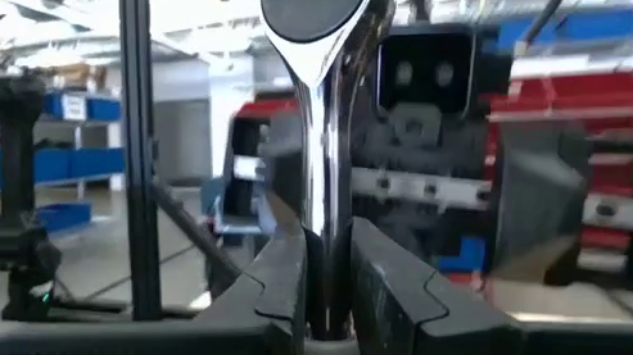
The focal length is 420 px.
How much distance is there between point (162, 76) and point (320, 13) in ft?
16.90

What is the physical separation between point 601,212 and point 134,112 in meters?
0.56

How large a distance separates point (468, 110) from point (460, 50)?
1.09 inches

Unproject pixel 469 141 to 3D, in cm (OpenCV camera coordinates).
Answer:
(6.7, -1.6, 18.8)

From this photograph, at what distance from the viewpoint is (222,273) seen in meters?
0.58

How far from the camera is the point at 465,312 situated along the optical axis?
63mm

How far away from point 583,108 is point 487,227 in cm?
322.6

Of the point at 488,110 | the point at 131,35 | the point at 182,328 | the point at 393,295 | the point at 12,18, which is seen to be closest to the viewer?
the point at 182,328

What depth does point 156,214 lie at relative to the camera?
59.6 centimetres

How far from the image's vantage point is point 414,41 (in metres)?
0.19

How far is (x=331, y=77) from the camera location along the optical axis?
9.9 cm

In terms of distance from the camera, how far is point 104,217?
4.45 m

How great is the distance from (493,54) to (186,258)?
3601mm

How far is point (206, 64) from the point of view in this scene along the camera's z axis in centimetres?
475.4

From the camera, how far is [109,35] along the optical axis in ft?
13.77

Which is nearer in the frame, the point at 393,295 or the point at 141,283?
the point at 393,295

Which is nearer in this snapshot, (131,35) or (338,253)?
(338,253)

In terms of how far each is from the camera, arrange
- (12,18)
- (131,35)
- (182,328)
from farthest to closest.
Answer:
(12,18)
(131,35)
(182,328)

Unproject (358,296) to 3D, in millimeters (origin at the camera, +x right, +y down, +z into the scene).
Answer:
(9, 26, 91)

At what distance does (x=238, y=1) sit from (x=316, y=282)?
15.831 feet

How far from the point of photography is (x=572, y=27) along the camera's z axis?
2758mm

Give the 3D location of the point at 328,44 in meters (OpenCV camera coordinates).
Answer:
(0.003, -0.032, 0.097)
